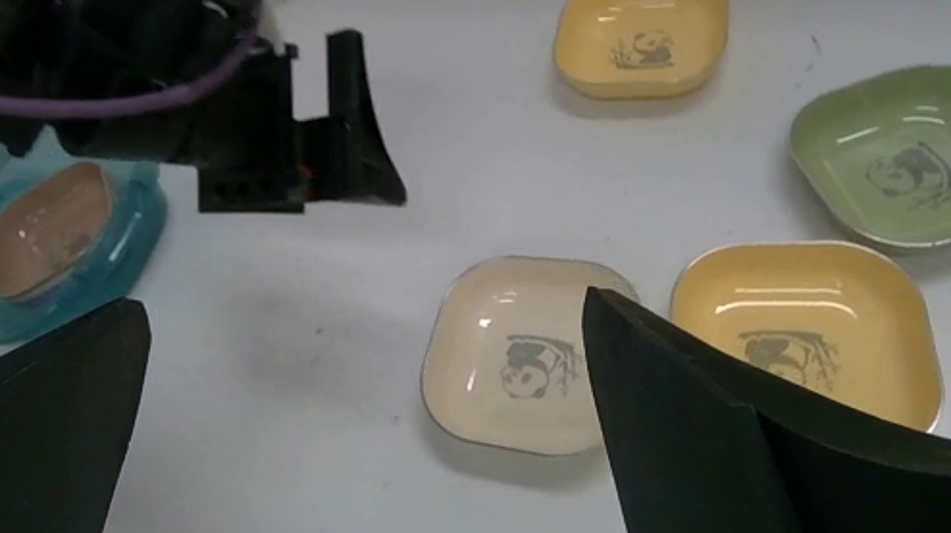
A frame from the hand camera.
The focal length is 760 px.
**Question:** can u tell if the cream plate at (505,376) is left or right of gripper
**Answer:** right

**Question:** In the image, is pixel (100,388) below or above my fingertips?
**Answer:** below

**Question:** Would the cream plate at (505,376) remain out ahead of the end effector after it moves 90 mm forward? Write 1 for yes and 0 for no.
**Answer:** 1

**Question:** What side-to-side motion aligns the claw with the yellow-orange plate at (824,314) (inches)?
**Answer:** 11.3 in right

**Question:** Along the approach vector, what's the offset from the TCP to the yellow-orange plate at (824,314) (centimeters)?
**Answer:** 18.1 cm

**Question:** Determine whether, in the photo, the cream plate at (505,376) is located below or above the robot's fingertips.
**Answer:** below

